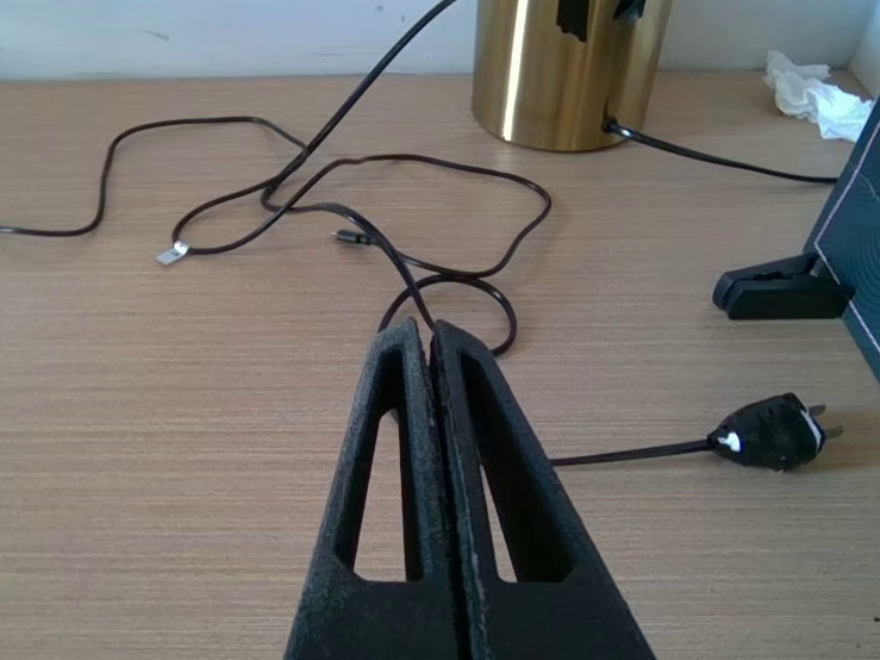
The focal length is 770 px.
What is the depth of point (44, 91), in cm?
59.5
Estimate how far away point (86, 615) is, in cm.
30.2
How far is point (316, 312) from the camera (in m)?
0.418
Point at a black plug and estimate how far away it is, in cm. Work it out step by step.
Location: (768, 436)
Edge pixels: (758, 402), (788, 469)
Size in pixels = √((788 - 758)² + (469 - 402)²) = 73 px
Physical size ≈ 3.2 cm
Depth = focal length · physical size / size in pixels = 770 · 3.2 / 73 = 33.8 cm
